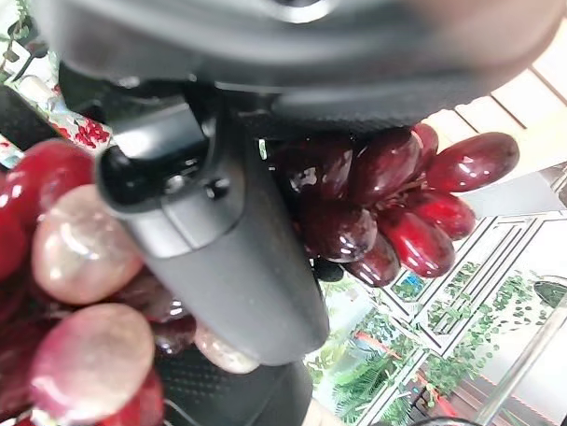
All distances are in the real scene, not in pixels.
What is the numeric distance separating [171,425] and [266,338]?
7.1 centimetres

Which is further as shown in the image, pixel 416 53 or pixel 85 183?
pixel 85 183

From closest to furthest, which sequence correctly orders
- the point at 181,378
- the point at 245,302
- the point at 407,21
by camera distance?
1. the point at 407,21
2. the point at 245,302
3. the point at 181,378

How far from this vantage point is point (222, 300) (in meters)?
0.067

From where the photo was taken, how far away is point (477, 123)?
47.7 centimetres

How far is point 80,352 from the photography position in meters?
0.069

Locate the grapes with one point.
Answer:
[391, 197]

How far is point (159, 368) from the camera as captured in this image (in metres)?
0.111

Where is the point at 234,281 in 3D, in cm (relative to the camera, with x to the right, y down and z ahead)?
(-1.2, 1.6, 6.5)

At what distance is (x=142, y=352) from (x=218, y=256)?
43mm

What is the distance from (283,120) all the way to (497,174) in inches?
3.21

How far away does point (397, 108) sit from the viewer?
6.5 centimetres

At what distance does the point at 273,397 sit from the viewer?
0.121m

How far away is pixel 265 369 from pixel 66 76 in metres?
0.121

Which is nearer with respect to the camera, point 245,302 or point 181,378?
point 245,302

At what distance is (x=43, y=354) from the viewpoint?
0.227 feet

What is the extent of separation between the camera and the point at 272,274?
0.232ft

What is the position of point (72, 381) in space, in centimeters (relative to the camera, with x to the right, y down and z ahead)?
(-5.2, 4.1, 6.7)
